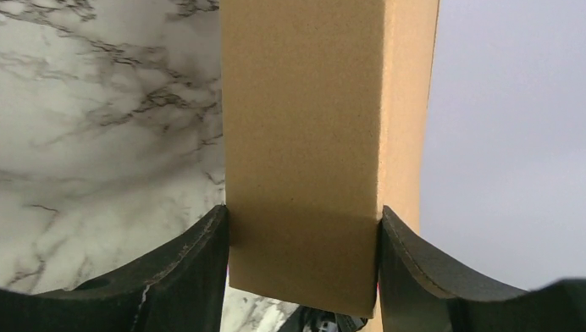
Q1. Less than 30 cm between the lens and the spot at <514, 264>? (Y/N)
A1. N

Q2. In three-dimensional space, how far apart are the spot at <440, 21> and the spot at <251, 47>? Roughly is fine.
A2. approx 74 cm

Q3. Which lies at the greater depth: the spot at <463, 92> or the spot at <251, 47>?
A3. It's the spot at <463, 92>.

Q4. Pick the nearer of the spot at <357, 283> and the spot at <78, 100>.
A4. The closer one is the spot at <357, 283>.

Q5. Find the depth of the spot at <440, 21>. Roughly is fine.
A5. 74 cm from the camera.

Q6. Estimate how far from the lens the spot at <374, 159> is. Roughly is fine.
A6. 12 cm or so.

Q7. In the actual world, the spot at <78, 100> is how far from the spot at <463, 92>? Roughly is fine.
A7. Close to 73 cm.

